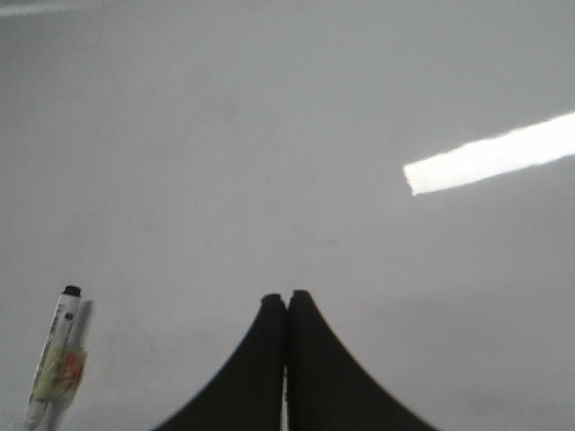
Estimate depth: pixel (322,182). around 12.8 inches
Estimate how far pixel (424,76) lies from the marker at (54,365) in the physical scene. around 14.6 inches
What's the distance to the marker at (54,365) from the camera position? around 14.5 inches
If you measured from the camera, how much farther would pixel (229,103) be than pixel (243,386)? around 12.9 inches
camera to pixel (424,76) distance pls around 12.3 inches
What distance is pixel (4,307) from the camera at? around 18.7 inches
